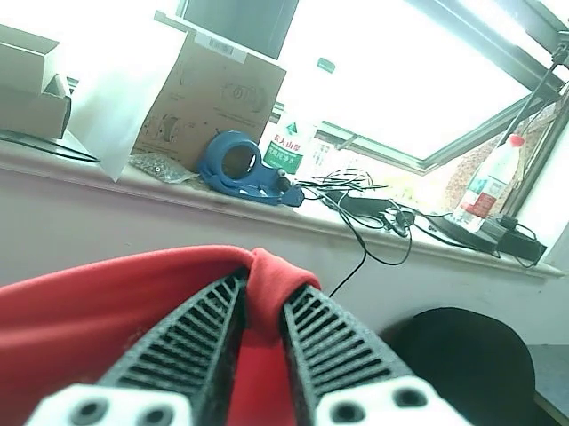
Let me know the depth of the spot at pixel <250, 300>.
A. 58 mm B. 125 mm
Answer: B. 125 mm
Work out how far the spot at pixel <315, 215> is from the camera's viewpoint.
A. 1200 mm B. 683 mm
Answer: B. 683 mm
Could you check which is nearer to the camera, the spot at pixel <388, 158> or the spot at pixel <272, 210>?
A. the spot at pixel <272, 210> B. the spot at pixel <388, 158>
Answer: A. the spot at pixel <272, 210>
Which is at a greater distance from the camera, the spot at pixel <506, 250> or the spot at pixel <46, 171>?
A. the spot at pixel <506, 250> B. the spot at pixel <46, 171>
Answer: A. the spot at pixel <506, 250>
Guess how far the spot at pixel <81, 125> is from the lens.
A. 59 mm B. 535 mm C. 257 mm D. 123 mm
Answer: B. 535 mm
